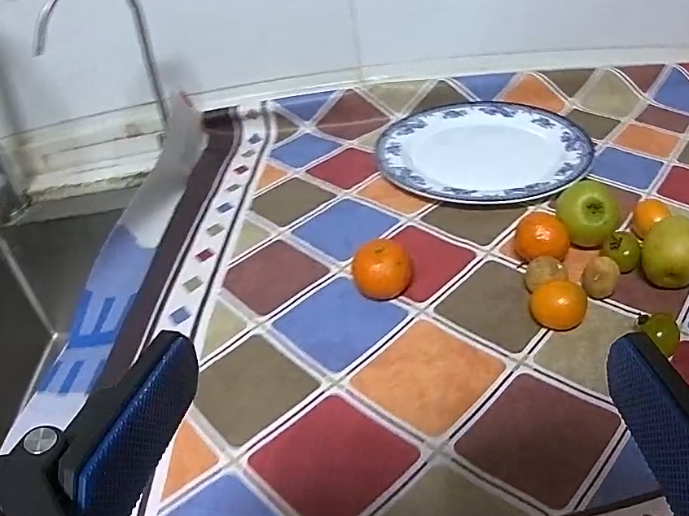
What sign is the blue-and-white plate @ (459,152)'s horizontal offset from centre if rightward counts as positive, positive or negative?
Positive
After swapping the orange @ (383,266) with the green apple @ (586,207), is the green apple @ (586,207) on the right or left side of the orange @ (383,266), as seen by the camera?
Left
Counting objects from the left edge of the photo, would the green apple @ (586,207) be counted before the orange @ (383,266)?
No
